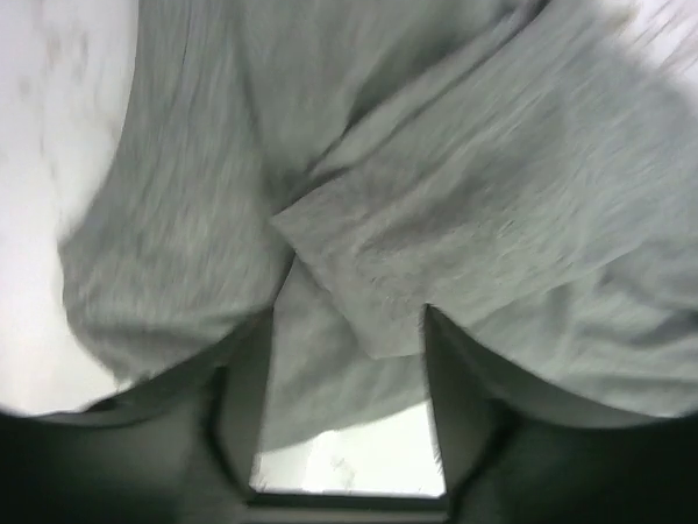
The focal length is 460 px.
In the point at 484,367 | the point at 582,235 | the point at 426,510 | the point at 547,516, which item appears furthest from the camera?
the point at 426,510

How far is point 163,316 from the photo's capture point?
0.746ft

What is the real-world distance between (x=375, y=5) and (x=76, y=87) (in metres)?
0.130

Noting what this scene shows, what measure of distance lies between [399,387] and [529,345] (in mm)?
83

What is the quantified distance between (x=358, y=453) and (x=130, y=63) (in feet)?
0.791

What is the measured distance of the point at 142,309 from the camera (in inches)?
8.82

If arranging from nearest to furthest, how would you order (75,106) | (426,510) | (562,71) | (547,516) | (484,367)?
1. (547,516)
2. (484,367)
3. (75,106)
4. (562,71)
5. (426,510)

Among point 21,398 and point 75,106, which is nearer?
point 75,106

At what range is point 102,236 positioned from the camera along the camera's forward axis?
209mm

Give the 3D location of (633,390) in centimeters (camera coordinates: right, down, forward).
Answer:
(19.3, 8.7, 30.4)

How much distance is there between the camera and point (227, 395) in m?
0.094

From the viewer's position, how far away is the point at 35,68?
182 mm

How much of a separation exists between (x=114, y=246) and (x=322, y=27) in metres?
0.136

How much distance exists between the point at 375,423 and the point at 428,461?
51mm

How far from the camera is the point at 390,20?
199 mm

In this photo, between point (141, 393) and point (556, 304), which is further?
point (556, 304)

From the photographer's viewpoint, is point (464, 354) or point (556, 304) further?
point (556, 304)

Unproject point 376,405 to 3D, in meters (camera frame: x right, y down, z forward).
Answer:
(0.016, 0.085, 0.270)

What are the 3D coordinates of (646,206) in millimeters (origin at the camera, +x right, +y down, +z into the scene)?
(168, -31, 255)

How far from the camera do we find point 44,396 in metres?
0.231

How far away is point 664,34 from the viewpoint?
0.222 meters

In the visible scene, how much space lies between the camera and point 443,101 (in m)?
0.215

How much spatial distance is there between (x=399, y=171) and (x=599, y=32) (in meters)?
0.117
